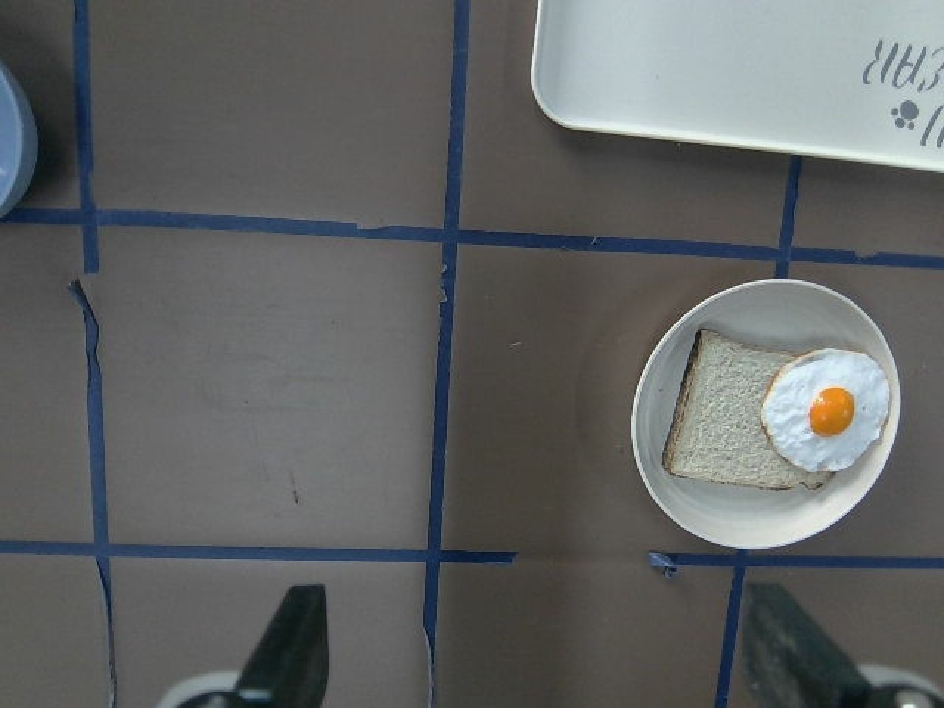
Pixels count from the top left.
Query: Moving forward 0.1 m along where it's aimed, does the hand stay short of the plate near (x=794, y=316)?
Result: yes
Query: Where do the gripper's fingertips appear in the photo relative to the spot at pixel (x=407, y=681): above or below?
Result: above
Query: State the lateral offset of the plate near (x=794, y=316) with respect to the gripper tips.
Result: right 214 mm
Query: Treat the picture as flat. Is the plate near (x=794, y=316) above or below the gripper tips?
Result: above
